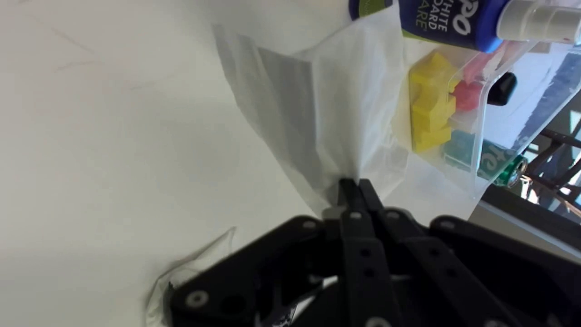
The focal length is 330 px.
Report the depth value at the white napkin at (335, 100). ~15.4 centimeters
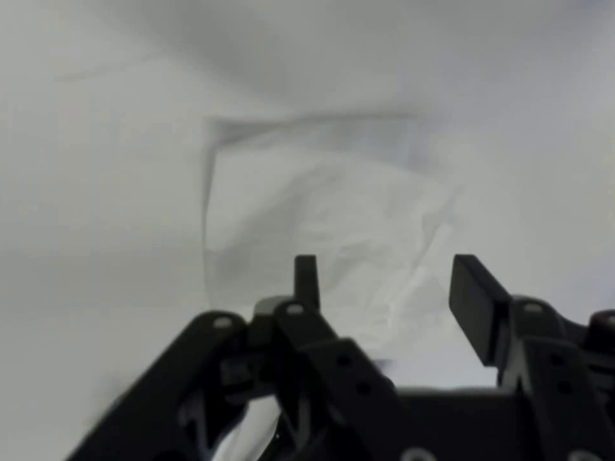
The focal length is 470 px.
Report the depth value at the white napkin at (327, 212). ~24.4 centimeters
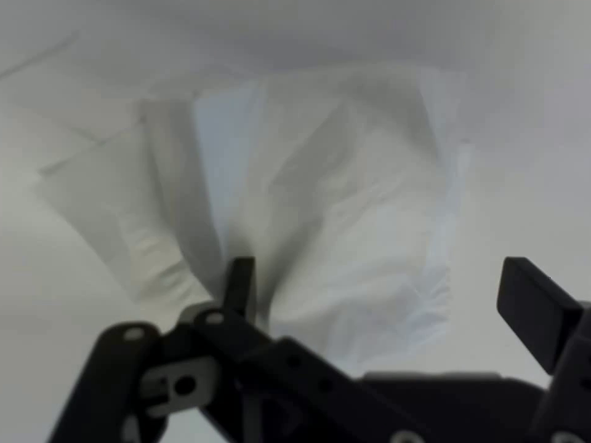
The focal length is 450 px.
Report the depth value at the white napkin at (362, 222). ~17.6 centimeters
